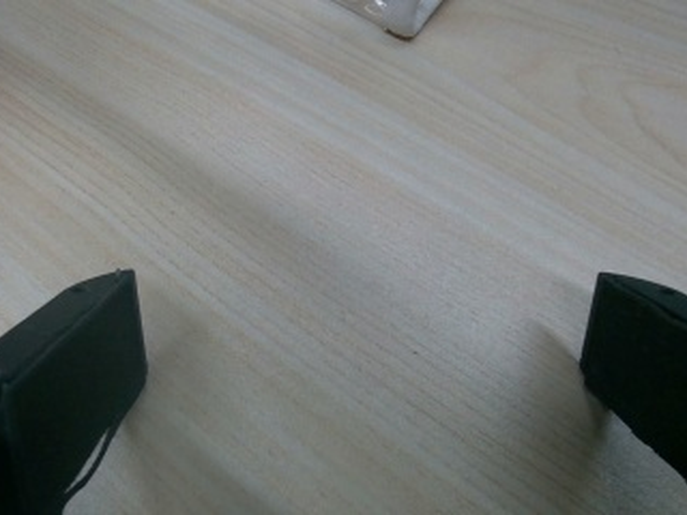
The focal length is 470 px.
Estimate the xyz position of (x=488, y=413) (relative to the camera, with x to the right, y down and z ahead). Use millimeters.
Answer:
(29, 31, 95)

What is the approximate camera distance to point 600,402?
0.319 ft

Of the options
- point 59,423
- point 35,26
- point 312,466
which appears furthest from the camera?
point 35,26

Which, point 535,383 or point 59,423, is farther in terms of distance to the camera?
point 535,383

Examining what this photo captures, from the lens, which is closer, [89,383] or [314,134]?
[89,383]

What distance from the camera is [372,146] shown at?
0.12 meters

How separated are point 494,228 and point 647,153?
2.02 inches

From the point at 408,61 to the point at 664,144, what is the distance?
0.07 metres

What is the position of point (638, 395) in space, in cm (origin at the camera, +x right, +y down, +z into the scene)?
(4.7, 2.2, 7.6)

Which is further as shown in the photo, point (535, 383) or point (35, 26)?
point (35, 26)

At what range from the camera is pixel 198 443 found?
8.9 cm

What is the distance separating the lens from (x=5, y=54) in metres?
0.14

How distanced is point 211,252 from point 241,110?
45 mm

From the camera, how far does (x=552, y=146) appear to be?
0.13 metres

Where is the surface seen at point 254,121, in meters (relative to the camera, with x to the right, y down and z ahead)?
(-0.025, -0.038, 0.128)

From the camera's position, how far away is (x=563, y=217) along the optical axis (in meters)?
0.12

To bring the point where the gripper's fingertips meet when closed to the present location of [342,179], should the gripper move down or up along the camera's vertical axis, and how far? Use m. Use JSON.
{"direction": "up", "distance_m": 0.027}

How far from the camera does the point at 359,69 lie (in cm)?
13.9

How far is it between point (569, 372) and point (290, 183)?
0.08 meters

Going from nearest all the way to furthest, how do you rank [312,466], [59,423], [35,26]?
1. [59,423]
2. [312,466]
3. [35,26]

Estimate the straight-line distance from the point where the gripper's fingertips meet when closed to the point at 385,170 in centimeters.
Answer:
3.1

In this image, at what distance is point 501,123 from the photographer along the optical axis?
0.431 feet

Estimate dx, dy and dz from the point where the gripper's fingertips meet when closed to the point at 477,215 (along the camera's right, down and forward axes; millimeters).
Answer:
(30, -17, 4)

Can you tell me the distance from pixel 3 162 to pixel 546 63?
0.16 m

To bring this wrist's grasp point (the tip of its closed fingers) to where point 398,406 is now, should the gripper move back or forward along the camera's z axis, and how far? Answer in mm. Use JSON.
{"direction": "back", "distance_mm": 18}

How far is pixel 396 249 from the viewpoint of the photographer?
0.11m

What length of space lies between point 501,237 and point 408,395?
45mm
